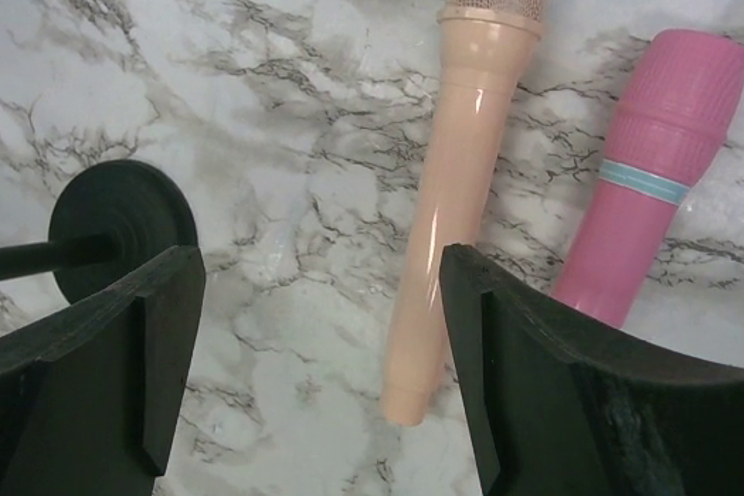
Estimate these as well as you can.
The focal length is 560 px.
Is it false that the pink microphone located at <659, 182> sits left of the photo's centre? yes
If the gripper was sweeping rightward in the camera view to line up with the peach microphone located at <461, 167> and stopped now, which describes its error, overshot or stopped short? stopped short
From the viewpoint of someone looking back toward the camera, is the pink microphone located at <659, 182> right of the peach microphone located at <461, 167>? no
